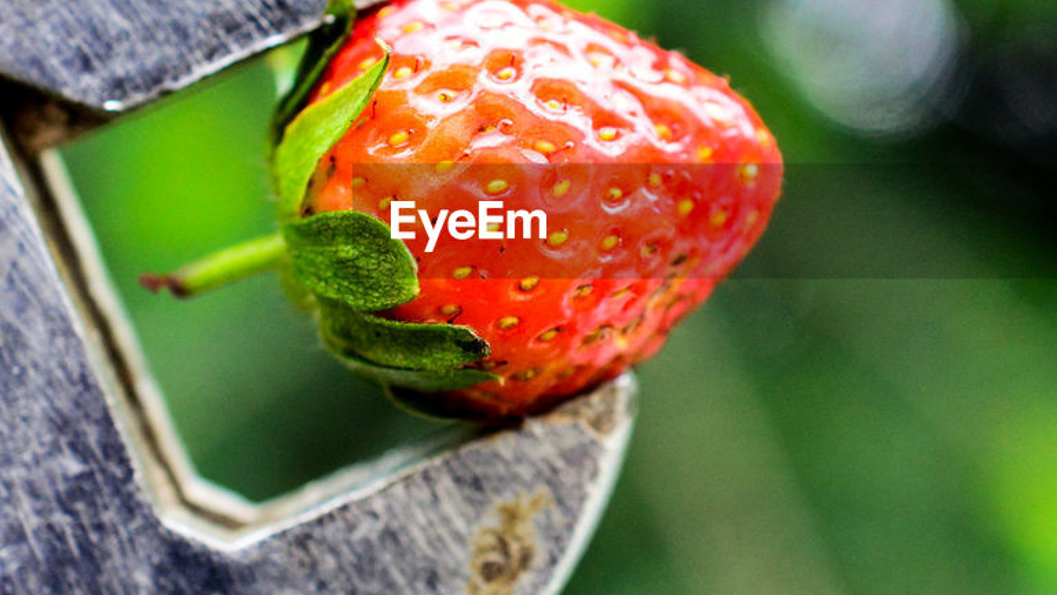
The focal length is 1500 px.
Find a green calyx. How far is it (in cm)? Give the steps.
Location: (342, 245)
Edge pixels: (293, 69), (406, 408)
Size in the image = sqrt((406 - 293)**2 + (408 - 69)**2) = 357 px
True size ~ 1.8 cm
Depth = focal length * true size / size in the image = 1500 * 1.8 / 357 = 7.6 cm
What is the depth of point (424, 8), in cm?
8.0
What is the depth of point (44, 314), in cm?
7.8
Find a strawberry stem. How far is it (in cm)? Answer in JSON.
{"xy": [220, 266], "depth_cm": 8.3}
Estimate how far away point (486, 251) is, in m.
0.077
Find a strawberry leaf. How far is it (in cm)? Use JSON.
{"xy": [398, 340], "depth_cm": 7.6}
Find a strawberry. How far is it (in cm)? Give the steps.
Location: (522, 156)
Edge pixels: (152, 283), (775, 176)
Size in the image = sqrt((775 - 152)**2 + (283 - 176)**2) = 632 px
True size ~ 3.3 cm
Depth = focal length * true size / size in the image = 1500 * 3.3 / 632 = 7.8 cm
